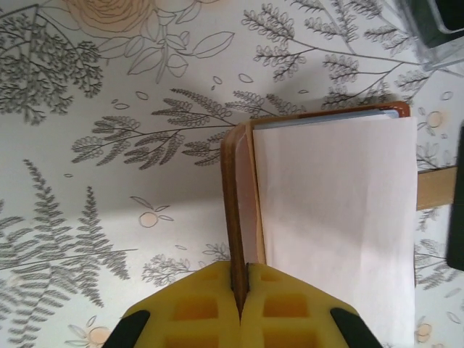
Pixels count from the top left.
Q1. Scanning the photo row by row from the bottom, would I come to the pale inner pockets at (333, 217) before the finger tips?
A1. No.

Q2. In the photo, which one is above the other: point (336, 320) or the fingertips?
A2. The fingertips.

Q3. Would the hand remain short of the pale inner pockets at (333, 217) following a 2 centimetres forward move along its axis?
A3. Yes.

